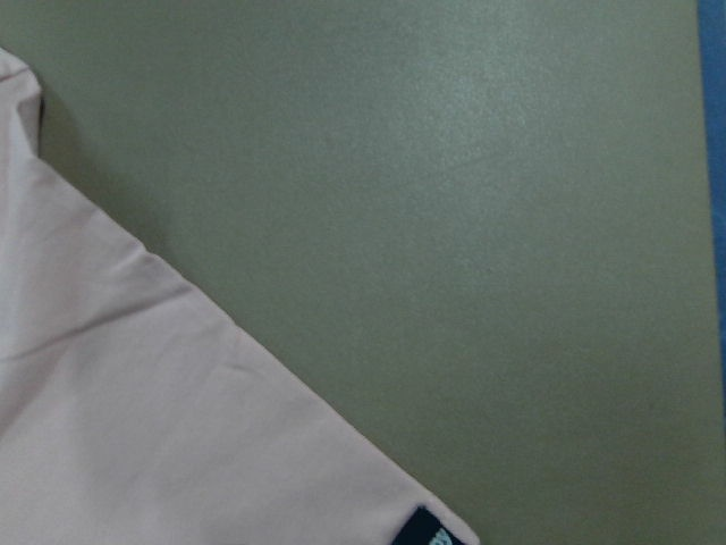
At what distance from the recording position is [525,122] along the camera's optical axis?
173mm

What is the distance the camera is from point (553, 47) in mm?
177

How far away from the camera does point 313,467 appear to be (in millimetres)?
157

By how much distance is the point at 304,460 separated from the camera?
15.8cm

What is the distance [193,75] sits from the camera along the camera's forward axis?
17.8 centimetres

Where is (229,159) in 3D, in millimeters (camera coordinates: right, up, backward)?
(-44, 37, -173)

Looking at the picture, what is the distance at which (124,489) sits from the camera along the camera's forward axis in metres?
0.157

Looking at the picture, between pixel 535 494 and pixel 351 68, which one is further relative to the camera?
pixel 351 68

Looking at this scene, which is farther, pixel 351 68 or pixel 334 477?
pixel 351 68

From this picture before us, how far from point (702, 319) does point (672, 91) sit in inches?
2.99

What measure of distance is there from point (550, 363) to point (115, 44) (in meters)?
0.179

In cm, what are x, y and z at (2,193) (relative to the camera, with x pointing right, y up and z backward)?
(-11.5, 2.5, -16.6)

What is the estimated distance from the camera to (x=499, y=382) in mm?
161

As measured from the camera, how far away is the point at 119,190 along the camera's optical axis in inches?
6.78

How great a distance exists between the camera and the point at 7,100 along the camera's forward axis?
17.2 cm

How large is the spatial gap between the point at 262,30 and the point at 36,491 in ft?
0.538

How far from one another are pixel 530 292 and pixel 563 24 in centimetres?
9.3

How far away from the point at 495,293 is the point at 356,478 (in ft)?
0.231

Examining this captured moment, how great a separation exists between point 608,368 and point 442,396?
52 millimetres

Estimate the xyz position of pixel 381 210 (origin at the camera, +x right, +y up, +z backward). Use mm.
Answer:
(6, 19, -170)
